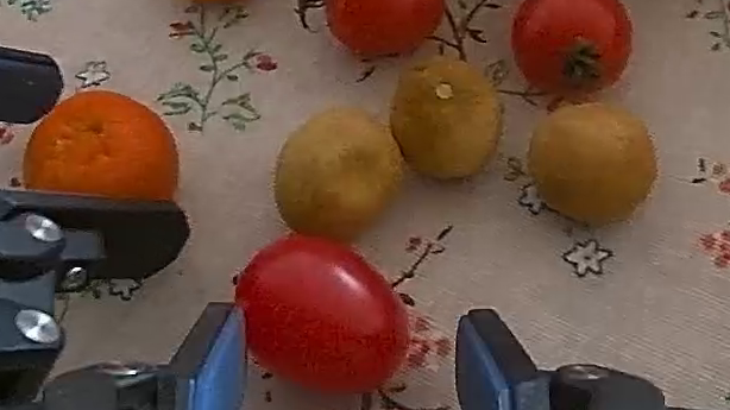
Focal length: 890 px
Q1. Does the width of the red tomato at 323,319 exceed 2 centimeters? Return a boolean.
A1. True

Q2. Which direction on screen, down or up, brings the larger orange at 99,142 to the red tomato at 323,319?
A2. down

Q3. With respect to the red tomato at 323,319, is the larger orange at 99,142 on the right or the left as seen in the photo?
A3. left

